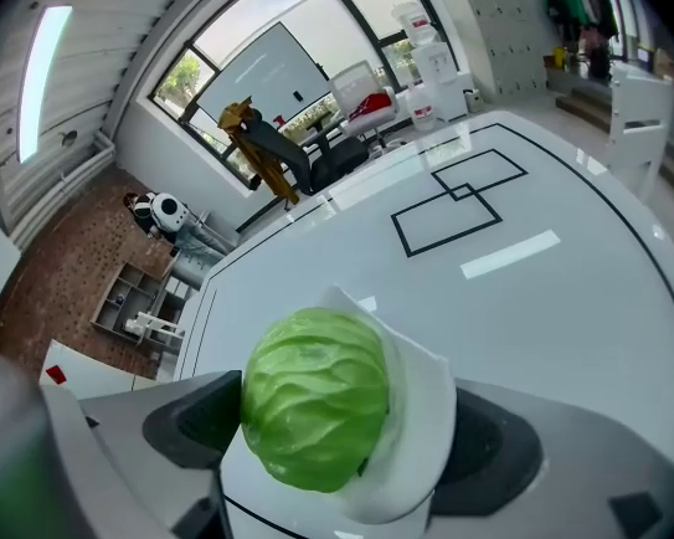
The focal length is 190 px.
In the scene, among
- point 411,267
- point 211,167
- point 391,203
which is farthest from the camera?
point 211,167

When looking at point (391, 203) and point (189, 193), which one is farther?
point (189, 193)

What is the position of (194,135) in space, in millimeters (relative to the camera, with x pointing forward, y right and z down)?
(1318, -1332, -1311)

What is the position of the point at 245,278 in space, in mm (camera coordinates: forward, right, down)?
(293, -154, 14)

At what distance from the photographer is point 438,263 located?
5.92 inches

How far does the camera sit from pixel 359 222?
0.760ft

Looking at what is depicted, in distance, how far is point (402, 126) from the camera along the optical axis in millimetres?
1225

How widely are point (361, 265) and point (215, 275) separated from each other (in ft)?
1.157

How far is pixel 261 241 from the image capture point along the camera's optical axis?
13.57 inches

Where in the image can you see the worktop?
(572, 329)

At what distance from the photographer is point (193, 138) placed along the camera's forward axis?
4.371 ft

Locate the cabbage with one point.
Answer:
(314, 396)

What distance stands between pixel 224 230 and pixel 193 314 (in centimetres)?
206.4

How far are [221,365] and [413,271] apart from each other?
0.253 meters

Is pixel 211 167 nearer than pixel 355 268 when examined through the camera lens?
No

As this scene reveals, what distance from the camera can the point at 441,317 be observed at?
125mm

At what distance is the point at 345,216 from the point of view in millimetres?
254

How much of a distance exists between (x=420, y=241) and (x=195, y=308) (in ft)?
1.417

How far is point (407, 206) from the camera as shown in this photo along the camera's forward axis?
208 millimetres
